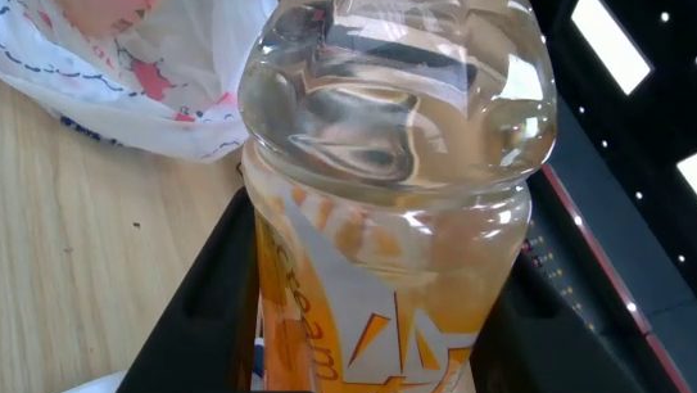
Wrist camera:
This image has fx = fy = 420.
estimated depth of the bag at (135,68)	0.370 m
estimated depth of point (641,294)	1.880 m
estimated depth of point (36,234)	0.200 m
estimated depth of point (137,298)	0.244 m
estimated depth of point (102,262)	0.232 m
